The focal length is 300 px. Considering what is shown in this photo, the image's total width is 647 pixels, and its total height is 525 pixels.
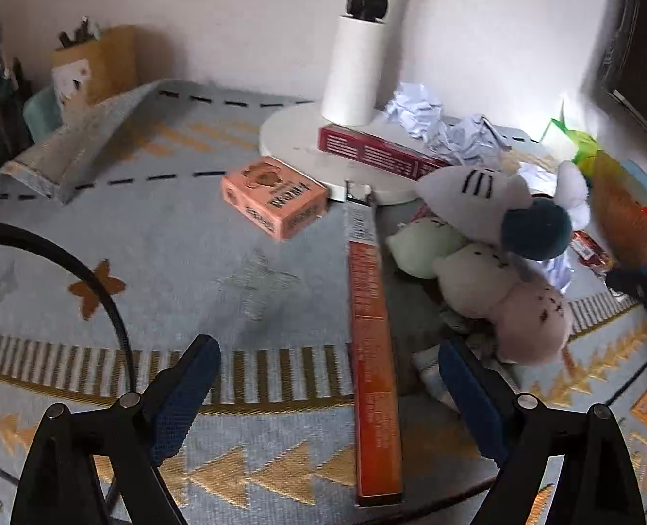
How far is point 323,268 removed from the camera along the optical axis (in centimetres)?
16.5

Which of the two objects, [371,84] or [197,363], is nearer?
[197,363]

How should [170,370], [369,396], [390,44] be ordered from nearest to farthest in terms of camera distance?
[170,370] → [369,396] → [390,44]

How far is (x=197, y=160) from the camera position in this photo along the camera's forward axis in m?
0.218

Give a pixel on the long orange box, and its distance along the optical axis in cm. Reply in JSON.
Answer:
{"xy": [373, 350], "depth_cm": 11.8}

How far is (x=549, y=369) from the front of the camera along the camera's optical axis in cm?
13.5

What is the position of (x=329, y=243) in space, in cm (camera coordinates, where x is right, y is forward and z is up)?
(0.3, 17.7, 1.2)

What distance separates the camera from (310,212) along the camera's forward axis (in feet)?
0.591

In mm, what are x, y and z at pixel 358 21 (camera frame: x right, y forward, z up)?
(27, 174, 186)

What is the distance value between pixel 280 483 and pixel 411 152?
0.197m

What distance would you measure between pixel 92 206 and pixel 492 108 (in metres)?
0.477

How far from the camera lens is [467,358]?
0.089 meters

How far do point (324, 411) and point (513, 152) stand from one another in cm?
38.6

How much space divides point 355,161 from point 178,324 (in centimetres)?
16.1

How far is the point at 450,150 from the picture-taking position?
0.519 ft

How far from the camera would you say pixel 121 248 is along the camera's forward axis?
0.155 meters

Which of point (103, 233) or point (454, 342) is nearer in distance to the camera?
point (454, 342)

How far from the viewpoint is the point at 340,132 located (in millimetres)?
195
